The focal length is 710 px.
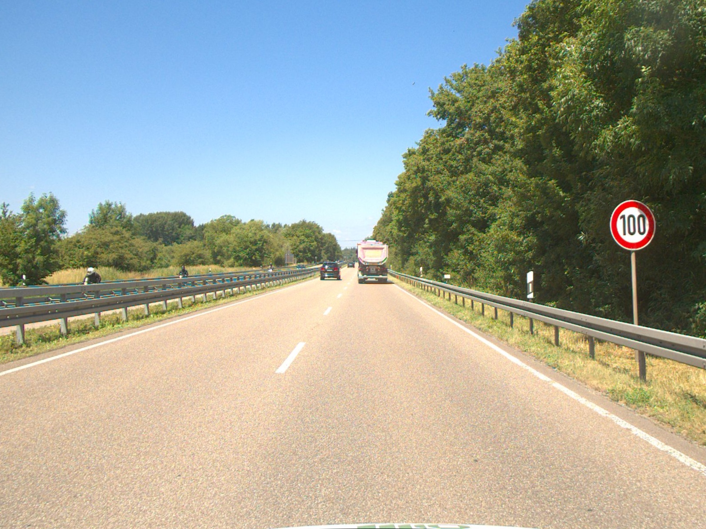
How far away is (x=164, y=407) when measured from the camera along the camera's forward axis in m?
7.56

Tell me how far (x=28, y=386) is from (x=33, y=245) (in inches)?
1649

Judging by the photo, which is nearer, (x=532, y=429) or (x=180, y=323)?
(x=532, y=429)

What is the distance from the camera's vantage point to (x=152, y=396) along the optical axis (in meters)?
8.16

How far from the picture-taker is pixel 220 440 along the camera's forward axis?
6.21 m

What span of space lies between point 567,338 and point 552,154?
4.91m

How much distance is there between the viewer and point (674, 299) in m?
13.0

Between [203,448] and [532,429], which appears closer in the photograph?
[203,448]

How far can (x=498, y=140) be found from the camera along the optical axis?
3802 cm

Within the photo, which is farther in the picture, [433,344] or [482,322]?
[482,322]

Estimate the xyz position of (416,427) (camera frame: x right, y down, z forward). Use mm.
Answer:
(601, 1470, 6710)

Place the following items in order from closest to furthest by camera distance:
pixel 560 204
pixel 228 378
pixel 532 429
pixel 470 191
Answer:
pixel 532 429 → pixel 228 378 → pixel 560 204 → pixel 470 191

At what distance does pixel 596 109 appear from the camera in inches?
480

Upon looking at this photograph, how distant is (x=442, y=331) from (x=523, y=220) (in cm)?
607

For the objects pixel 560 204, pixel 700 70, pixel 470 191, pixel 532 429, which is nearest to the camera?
pixel 532 429

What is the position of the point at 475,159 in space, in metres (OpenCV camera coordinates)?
(6.48, -5.29, 37.53)

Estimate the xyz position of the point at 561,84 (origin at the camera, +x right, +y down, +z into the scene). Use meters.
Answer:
(3.81, -3.12, 12.84)

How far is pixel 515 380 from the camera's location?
9.49 m

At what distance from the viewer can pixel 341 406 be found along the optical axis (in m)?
7.71

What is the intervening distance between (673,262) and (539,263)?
7363mm

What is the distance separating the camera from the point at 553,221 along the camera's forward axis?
1842 centimetres

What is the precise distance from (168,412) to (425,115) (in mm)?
45786

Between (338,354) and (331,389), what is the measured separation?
11.5ft
